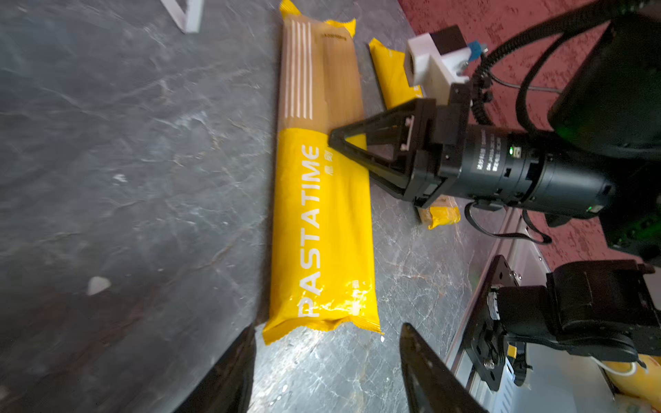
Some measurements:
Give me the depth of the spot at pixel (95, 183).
13.7cm.
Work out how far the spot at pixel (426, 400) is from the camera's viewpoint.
7.1cm.
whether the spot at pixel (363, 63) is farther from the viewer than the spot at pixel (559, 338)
Yes.
